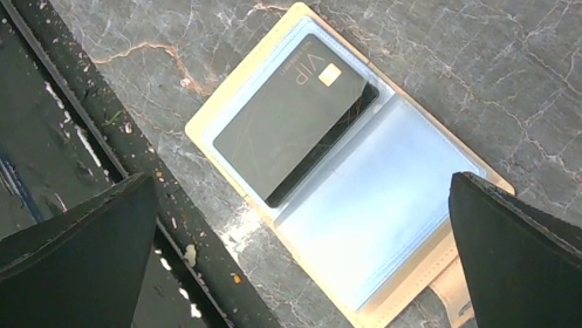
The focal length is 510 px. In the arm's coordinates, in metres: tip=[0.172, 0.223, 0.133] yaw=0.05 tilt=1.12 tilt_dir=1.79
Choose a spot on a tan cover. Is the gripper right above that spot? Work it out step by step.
Tan cover: pixel (431, 268)
Going straight down, the gripper lands at: (379, 202)
Offset right in the picture ≈ 0.023 m
Offset up in the picture ≈ -0.031 m
Picture right, in the arm's axes = (cos(yaw), sin(yaw)) = (cos(0.05), sin(0.05)) = (0.999, 0.050)
Picture up, in the arm's axes = (-sin(yaw), cos(yaw)) = (-0.050, 0.999)
Move = offset right × picture right + offset up × picture up = 0.023 × (0.999, 0.050) + (-0.031) × (-0.050, 0.999) = (0.025, -0.030) m
New position = tip + move = (0.172, 0.223) + (0.025, -0.030) = (0.197, 0.193) m
Length of the move = √(0.025² + (-0.030)²) = 0.039 m
Lined up (within 0.02 m)? 0.039 ≥ 0.02, so no
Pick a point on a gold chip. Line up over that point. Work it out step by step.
Gold chip: pixel (331, 73)
Going straight down, the gripper lands at: (379, 202)
Offset right in the picture ≈ -0.023 m
Offset up in the picture ≈ 0.070 m
Picture right, in the arm's axes = (cos(yaw), sin(yaw)) = (cos(0.05), sin(0.05)) = (0.999, 0.050)
Picture up, in the arm's axes = (-sin(yaw), cos(yaw)) = (-0.050, 0.999)
Move = offset right × picture right + offset up × picture up = -0.023 × (0.999, 0.050) + 0.070 × (-0.050, 0.999) = (-0.026, 0.069) m
New position = tip + move = (0.172, 0.223) + (-0.026, 0.069) = (0.146, 0.292) m
Length of the move = √((-0.026)² + 0.069²) = 0.074 m
Lined up before moving (within 0.02 m)? 0.074 ≥ 0.02, so no
